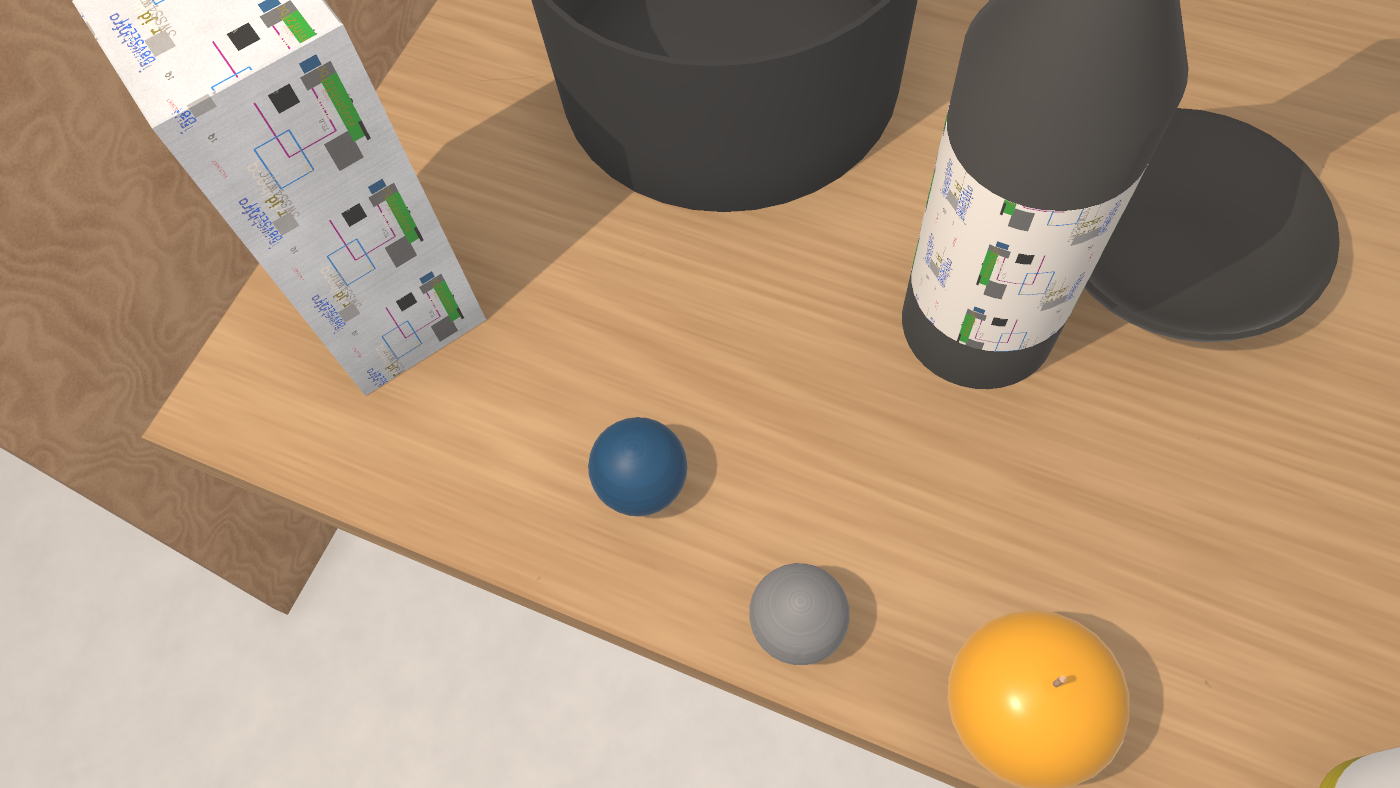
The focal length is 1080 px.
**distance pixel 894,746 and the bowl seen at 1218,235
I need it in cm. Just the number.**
30.7

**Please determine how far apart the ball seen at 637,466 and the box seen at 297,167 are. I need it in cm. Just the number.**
18.2

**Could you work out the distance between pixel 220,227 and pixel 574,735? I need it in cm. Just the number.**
64.5

